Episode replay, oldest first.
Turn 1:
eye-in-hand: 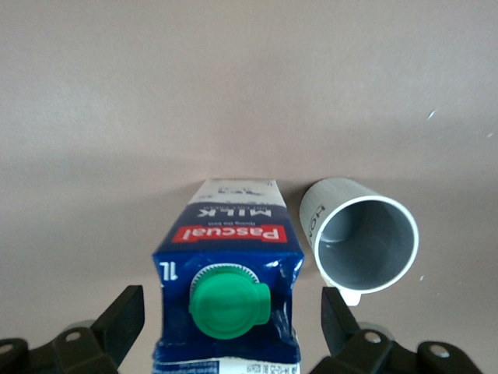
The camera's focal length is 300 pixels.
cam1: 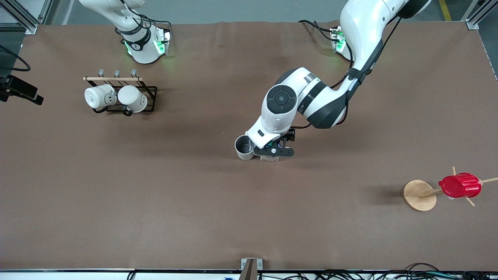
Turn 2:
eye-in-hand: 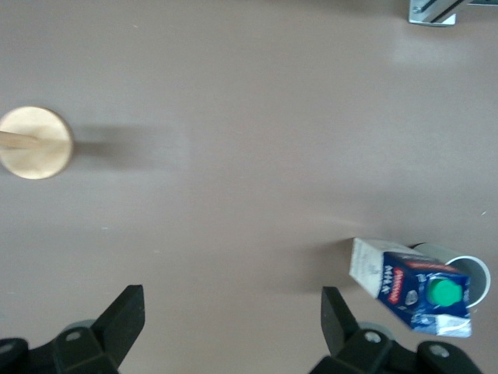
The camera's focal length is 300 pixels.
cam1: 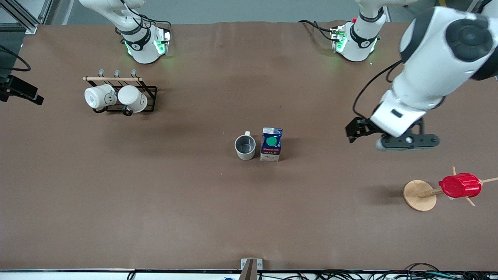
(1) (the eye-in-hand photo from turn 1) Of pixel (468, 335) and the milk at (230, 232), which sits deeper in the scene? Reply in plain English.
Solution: I think pixel (468, 335).
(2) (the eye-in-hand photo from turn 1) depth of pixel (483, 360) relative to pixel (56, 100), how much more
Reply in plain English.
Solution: Depth difference is 7.0 centimetres.
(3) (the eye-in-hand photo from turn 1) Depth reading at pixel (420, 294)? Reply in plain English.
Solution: Close to 35.3 centimetres.
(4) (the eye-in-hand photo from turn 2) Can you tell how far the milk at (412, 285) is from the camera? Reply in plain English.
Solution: The depth is 36.7 centimetres.
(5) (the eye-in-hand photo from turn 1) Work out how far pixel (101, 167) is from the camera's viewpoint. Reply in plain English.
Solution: I'd say 32.0 centimetres.
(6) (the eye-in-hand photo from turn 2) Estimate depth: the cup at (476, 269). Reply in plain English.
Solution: I'd estimate 47.7 centimetres.
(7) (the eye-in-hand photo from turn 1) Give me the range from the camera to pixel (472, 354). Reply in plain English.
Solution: Maybe 37.2 centimetres.
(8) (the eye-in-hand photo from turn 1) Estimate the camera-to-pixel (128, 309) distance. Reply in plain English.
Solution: Approximately 13.3 centimetres.
